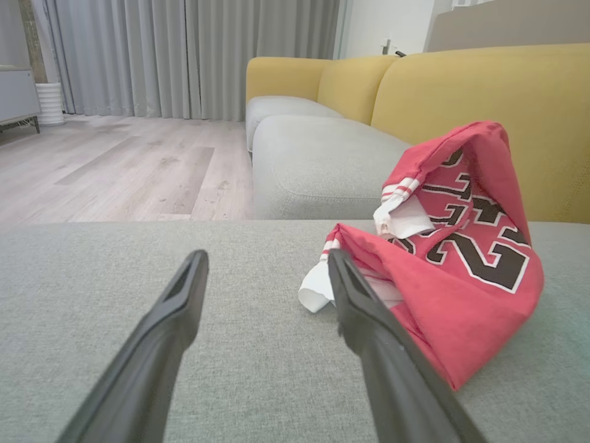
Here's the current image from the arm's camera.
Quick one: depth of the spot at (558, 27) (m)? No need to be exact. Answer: That's 1.02 meters.
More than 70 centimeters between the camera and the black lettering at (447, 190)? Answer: No.
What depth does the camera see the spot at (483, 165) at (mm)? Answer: 267 millimeters from the camera.
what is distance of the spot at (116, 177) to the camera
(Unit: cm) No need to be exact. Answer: I'd estimate 153 centimeters.
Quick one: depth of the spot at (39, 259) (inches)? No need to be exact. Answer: Close to 11 inches.
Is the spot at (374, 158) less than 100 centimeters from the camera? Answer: Yes.
